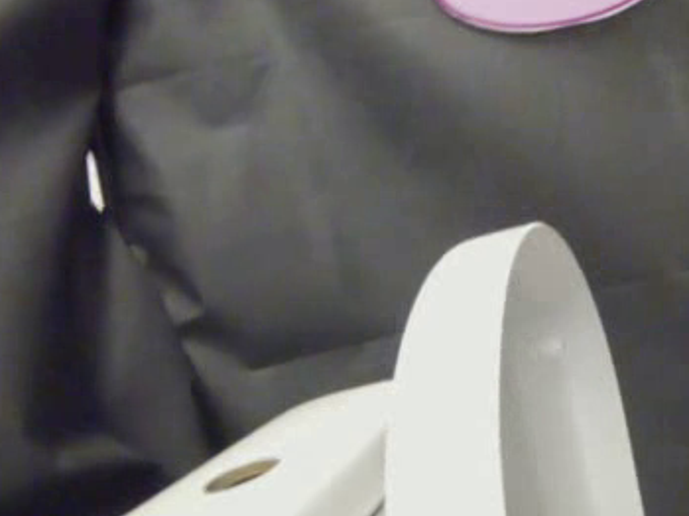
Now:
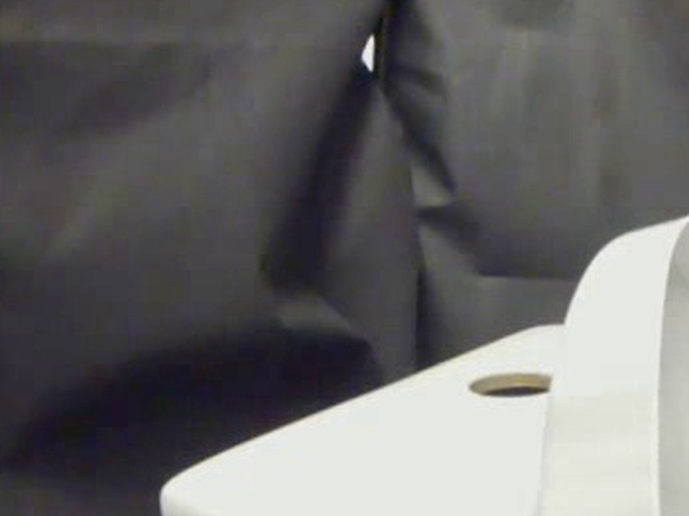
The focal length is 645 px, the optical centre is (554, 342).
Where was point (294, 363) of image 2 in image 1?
[91, 493]
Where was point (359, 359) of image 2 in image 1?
[150, 475]
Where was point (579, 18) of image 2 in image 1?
[277, 99]
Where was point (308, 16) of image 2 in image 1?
[13, 187]
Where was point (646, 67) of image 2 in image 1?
[342, 129]
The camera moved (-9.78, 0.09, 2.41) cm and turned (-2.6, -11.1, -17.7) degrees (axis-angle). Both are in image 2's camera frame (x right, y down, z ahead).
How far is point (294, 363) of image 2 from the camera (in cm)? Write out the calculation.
Match in image 1: (91, 493)
Lens distortion: too large to triangulate
Depth: about 36.5 cm
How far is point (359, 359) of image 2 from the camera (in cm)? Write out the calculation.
Match in image 1: (150, 475)
Lens distortion: too large to triangulate
Depth: about 44.4 cm
